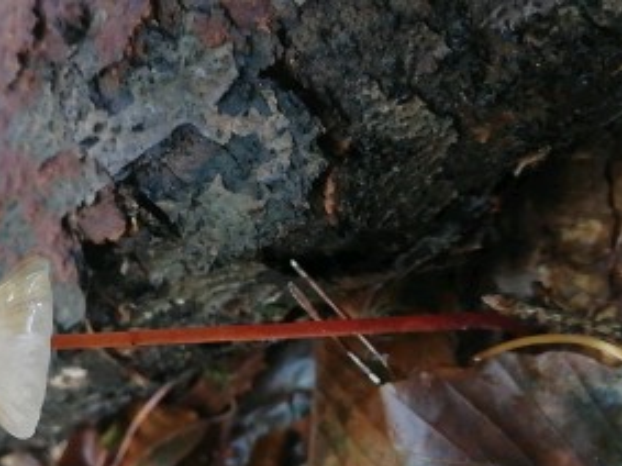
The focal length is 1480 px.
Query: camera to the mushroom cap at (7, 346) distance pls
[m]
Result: 0.142
